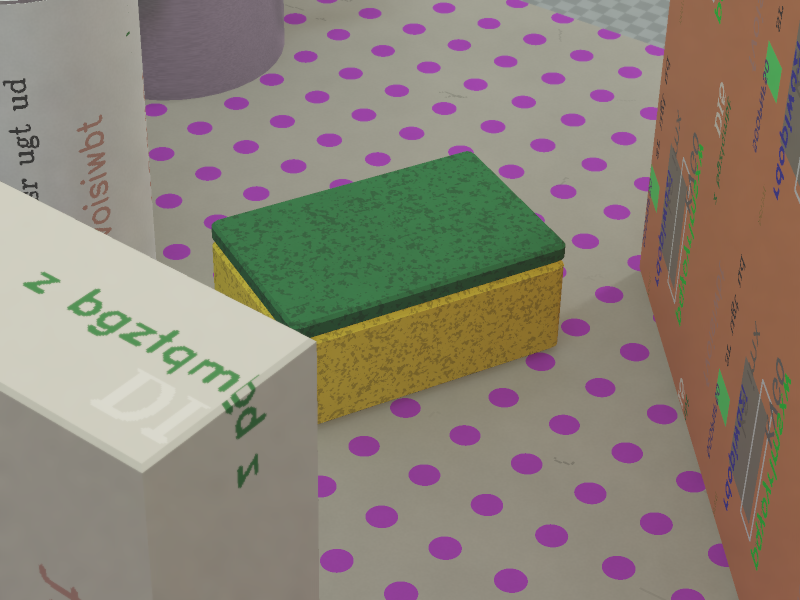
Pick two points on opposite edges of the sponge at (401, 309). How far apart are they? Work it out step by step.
Physical size ≈ 6.8 cm
Edges: (365, 179), (423, 388)
Size in the image = √((423 - 365)² + (388 - 179)²) = 217 px
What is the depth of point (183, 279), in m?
0.308
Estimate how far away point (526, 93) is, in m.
0.709
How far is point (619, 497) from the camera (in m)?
0.538
